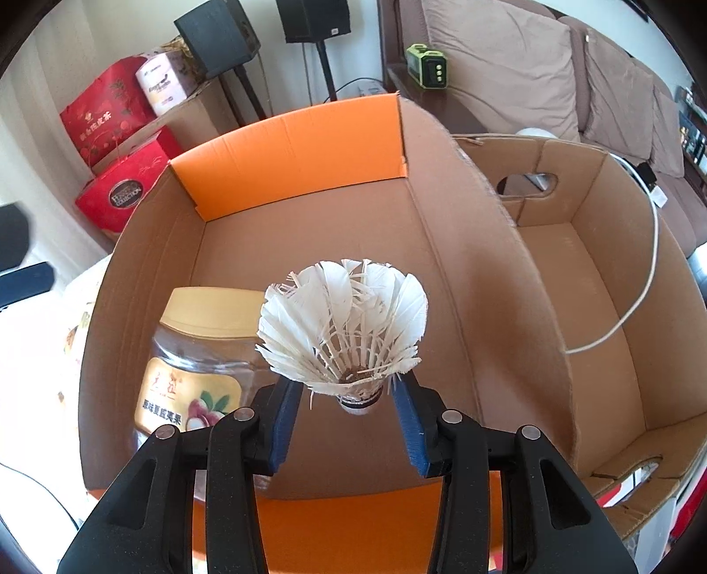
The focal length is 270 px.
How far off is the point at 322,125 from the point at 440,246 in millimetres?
145

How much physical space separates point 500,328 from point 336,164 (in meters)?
0.20

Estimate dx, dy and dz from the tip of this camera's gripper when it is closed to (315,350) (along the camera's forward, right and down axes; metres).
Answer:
(-0.025, -0.013, -0.015)

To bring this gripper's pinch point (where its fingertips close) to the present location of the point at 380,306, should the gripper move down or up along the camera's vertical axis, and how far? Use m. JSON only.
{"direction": "up", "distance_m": 0.031}

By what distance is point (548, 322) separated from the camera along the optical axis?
0.08m

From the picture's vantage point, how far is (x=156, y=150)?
16.11 inches

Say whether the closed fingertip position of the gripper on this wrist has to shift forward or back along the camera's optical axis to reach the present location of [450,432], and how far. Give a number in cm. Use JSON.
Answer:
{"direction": "back", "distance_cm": 6.0}

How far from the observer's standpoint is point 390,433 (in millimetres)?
150

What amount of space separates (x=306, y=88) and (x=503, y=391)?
968mm

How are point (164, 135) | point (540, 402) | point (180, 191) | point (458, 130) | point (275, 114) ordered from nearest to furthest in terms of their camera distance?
point (540, 402)
point (180, 191)
point (458, 130)
point (164, 135)
point (275, 114)

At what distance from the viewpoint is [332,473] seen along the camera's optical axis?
0.470 ft

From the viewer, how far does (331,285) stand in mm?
119

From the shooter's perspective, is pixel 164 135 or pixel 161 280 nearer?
pixel 161 280

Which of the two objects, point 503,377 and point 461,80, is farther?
point 461,80

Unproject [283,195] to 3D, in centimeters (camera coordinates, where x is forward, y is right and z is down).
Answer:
(26.3, -6.5, -10.1)

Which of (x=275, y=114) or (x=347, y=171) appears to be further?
(x=275, y=114)

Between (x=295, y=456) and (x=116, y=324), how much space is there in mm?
158

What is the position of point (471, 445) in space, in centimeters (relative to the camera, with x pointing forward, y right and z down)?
(6.1, 3.5, 4.2)

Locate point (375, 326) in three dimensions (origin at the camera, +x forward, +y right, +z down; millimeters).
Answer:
(107, 12, 13)

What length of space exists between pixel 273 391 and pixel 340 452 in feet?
0.29

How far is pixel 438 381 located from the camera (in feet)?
0.52

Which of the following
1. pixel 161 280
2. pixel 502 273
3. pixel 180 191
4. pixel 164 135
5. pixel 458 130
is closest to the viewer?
pixel 502 273

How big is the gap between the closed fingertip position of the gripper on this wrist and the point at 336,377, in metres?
0.03

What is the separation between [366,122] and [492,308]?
186 mm

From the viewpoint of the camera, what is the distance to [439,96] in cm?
40.8

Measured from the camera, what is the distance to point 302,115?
7.70 inches

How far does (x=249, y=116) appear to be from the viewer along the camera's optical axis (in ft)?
2.37
